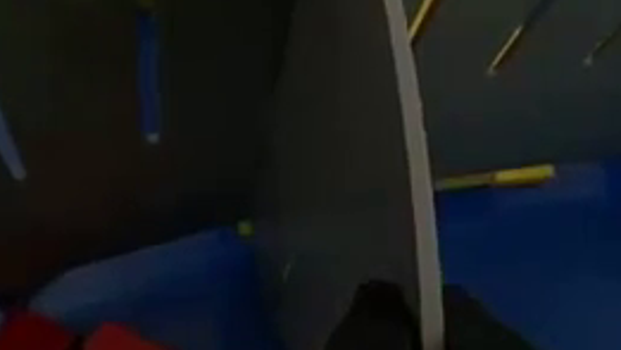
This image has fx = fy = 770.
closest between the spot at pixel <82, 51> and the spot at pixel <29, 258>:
spot at pixel <82, 51>
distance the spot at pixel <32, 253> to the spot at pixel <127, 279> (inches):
1.7
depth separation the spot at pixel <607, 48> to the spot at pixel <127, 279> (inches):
2.2
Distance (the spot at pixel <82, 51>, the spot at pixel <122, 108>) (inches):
1.1
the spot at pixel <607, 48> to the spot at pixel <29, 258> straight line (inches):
7.4
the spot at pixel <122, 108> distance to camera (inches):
7.0
